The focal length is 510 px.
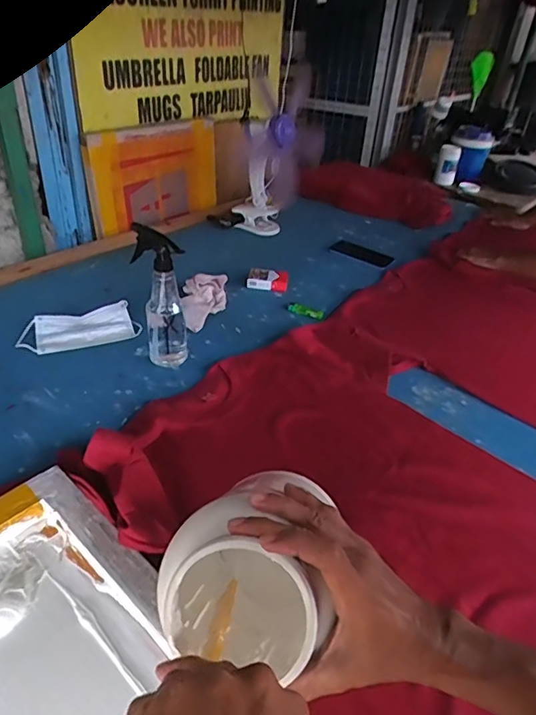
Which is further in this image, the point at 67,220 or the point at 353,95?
the point at 353,95

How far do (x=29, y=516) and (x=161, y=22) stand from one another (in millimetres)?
1270

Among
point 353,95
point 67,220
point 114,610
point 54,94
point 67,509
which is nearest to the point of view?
point 114,610

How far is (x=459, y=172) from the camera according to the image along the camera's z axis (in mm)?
2258

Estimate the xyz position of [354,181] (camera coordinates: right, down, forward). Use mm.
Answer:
(271, -553, 1593)

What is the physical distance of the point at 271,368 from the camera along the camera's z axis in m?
0.905

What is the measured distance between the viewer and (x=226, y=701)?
195mm

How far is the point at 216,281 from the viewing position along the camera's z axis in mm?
1099

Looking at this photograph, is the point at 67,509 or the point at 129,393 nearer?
the point at 67,509

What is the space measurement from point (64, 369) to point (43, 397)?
7.2 centimetres

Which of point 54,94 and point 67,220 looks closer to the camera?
point 54,94

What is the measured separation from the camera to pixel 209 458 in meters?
0.729

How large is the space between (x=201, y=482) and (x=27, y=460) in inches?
10.06

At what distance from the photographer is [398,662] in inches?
14.29

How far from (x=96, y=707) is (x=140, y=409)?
40.0cm

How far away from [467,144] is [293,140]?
51.34 inches

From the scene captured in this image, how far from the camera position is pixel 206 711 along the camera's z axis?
189 millimetres

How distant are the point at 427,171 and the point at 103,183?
177.4 cm

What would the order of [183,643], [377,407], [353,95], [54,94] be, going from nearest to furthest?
[183,643] < [377,407] < [54,94] < [353,95]

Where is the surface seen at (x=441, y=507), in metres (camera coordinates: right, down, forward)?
(0.240, 0.208, 0.704)

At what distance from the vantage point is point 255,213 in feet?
4.656

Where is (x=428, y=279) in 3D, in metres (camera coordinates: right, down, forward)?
(0.396, -0.193, 1.254)

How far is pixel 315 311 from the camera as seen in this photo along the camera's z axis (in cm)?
109.2
